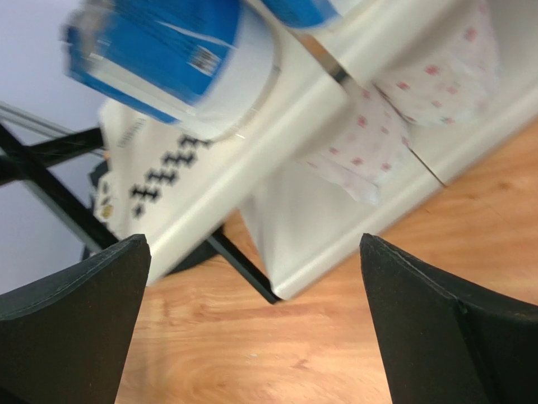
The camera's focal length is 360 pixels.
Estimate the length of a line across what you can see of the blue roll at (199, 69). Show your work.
Actual size ≈ 13.0 cm
Edges: (67, 69), (276, 69)
Apparent size = 276 - 67 = 209 px
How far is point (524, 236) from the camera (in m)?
0.324
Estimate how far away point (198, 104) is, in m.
0.223
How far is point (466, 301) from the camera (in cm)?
7.7
